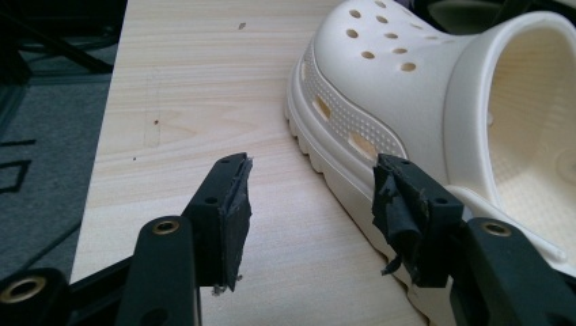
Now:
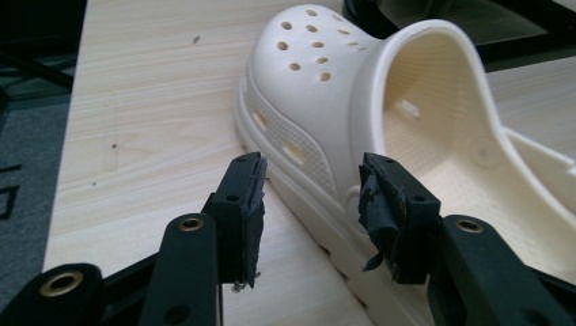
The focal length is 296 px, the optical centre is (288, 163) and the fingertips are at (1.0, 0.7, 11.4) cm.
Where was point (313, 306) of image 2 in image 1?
[369, 315]
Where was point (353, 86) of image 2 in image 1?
[450, 77]
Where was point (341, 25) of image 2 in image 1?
[412, 19]
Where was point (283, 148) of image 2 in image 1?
[347, 141]
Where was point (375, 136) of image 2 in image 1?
[479, 132]
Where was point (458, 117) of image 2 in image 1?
[548, 126]
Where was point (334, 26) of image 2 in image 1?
[406, 20]
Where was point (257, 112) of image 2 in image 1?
[319, 100]
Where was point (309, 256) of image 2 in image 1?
[363, 260]
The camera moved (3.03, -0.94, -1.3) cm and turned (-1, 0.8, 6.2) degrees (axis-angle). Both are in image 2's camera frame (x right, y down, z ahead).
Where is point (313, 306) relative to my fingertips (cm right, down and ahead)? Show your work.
Same point in image 1: (369, 315)
Lens distortion: small
Corrected for the turn = (369, 315) rotated by (1, -0.8, -6.2) degrees = (379, 299)
Shift in x = 379 - 313 = 66 px
Pixels from centre = 379 - 288 = 91 px
Depth = (focal length × move right - pixels from centre × move ahead) / shift = (296 × 3.03 - 91 × (-1.3)) / 66 = (896.88 - (-118.3)) / 66 = 1015.18 / 66 = 15.4 cm
Right of the camera = (x - centre x) × depth / focal length = (313 - 288) × 15.4 / 296 = 1.3 cm
Down from the camera = (y - centre y) × depth / focal length = (306 - 163) × 15.4 / 296 = 7.4 cm
Offset = (right, down, depth) - fingertips = (1.3, 7.4, 15.4) - (1.0, 0.7, 11.4) = (0.3, 6.7, 4.0) cm
If I closed now, would that point be between the fingertips? no
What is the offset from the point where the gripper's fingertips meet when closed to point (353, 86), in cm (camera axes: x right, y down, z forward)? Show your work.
Same point in image 1: (450, 77)
Lens distortion: small
Corrected for the turn = (450, 77) rotated by (1, -0.8, -6.2) degrees = (435, 55)
Shift in x = 435 - 353 = 82 px
Pixels from centre = 435 - 288 = 147 px
Depth = (focal length × move right - pixels from centre × move ahead) / shift = (296 × 3.03 - 147 × (-1.3)) / 82 = (896.88 - (-191.1)) / 82 = 1087.98 / 82 = 13.3 cm
Right of the camera = (x - centre x) × depth / focal length = (353 - 288) × 13.3 / 296 = 2.9 cm
Down from the camera = (y - centre y) × depth / focal length = (86 - 163) × 13.3 / 296 = -3.5 cm
Offset = (right, down, depth) - fingertips = (2.9, -3.5, 13.3) - (1.0, 0.7, 11.4) = (1.9, -4.2, 1.9) cm
If I closed now, would that point be between the fingertips? no
